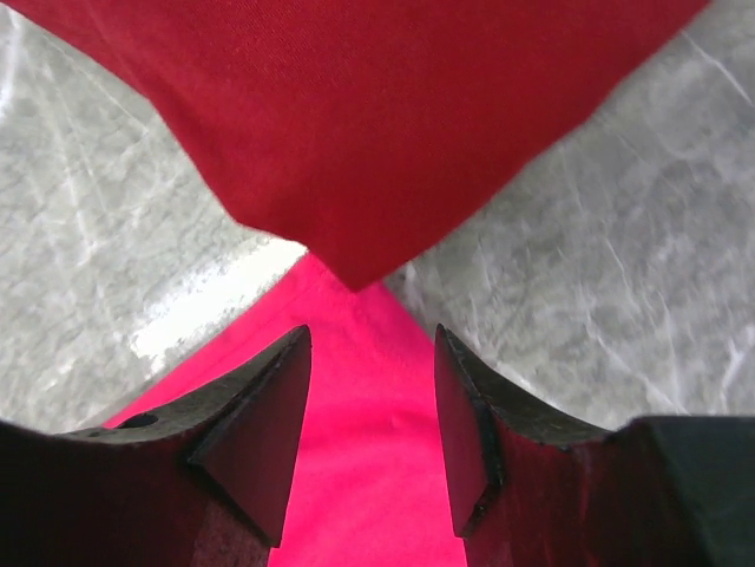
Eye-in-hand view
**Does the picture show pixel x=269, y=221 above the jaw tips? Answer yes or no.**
Yes.

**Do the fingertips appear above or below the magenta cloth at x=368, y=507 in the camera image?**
Above.

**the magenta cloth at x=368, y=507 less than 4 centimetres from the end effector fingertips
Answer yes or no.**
No.

